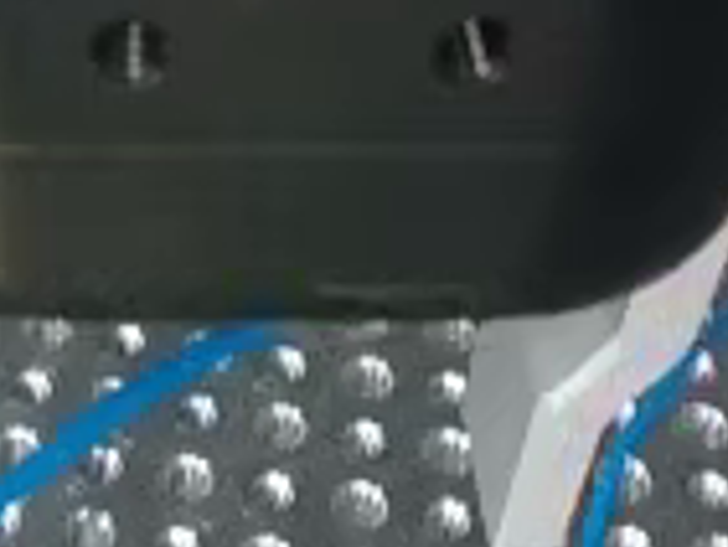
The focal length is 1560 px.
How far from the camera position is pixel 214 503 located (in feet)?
0.812

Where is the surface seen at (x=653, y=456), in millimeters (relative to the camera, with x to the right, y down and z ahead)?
(48, 31, 273)

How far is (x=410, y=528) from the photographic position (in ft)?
0.825

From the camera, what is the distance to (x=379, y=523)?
0.828ft

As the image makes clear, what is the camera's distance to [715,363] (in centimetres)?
29.2

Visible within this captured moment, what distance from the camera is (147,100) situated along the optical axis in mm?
80

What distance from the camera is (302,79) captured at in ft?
0.263

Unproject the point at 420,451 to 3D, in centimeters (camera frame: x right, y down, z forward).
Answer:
(1.0, 3.0, 26.4)

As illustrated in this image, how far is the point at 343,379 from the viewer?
0.273 meters

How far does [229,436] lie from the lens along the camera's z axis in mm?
259

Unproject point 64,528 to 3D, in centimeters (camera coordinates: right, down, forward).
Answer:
(-4.6, 3.9, 23.8)

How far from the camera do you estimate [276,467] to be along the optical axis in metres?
0.255
